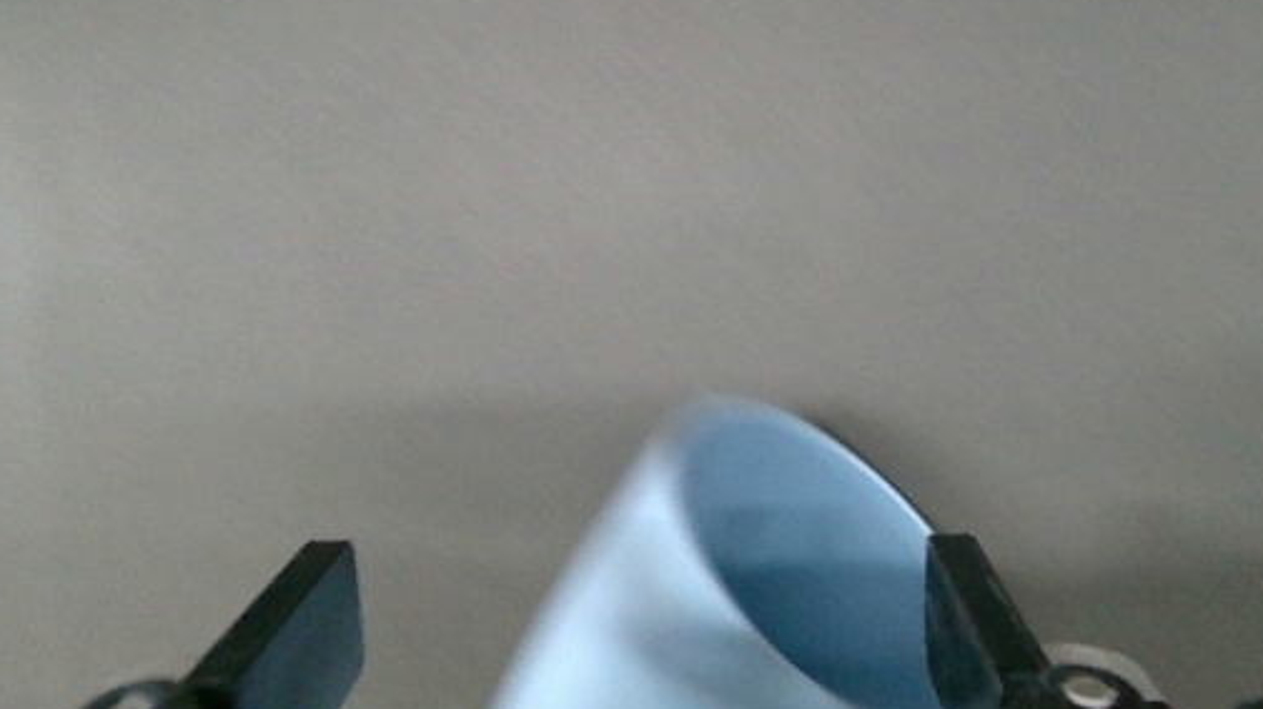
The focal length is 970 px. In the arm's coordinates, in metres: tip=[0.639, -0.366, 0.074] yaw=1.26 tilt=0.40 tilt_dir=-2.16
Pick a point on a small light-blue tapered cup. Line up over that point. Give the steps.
Small light-blue tapered cup: pixel (725, 650)
Spot straight below the gripper: (688, 568)
Offset right in the picture ≈ 0.008 m
Offset up in the picture ≈ -0.013 m
Picture right, in the arm's axes = (cos(yaw), sin(yaw)) = (cos(1.26), sin(1.26)) = (0.306, 0.952)
Picture up, in the arm's axes = (-sin(yaw), cos(yaw)) = (-0.952, 0.306)
Move = offset right · picture right + offset up · picture up = 0.008 · (0.306, 0.952) + (-0.013) · (-0.952, 0.306) = (0.015, 0.004) m
Target = tip + move = (0.639, -0.366) + (0.015, 0.004) = (0.654, -0.362) m
Distance to move = √(0.015² + 0.004²) = 0.016 m
Lined up before moving (within 0.02 m)? 0.016 < 0.02, so yes
